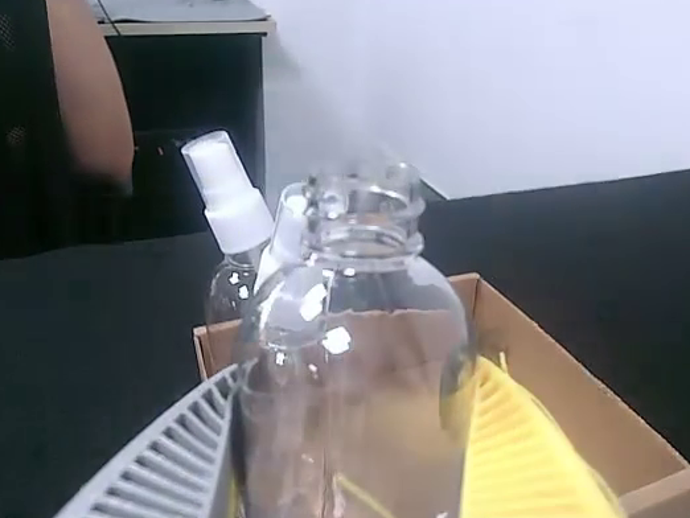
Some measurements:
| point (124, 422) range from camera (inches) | 13.5 |
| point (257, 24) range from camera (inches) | 63.5 |
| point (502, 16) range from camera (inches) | 42.0 |
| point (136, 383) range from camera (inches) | 14.7 |
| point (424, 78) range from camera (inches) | 51.8 |
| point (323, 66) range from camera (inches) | 68.1 |
